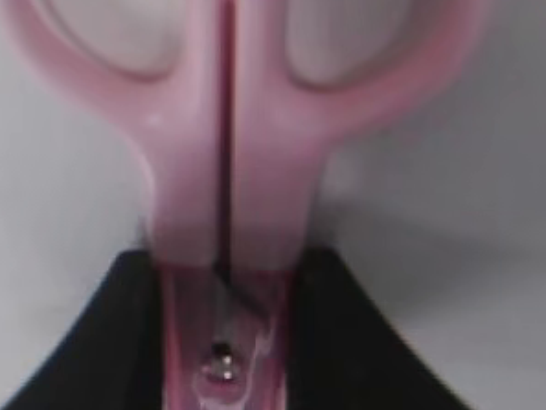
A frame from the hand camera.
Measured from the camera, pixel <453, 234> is 115 mm away.
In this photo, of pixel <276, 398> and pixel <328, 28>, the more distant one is pixel <276, 398>.
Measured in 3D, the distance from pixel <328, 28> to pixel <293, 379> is 43 mm.
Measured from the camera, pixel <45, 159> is 113 mm away.
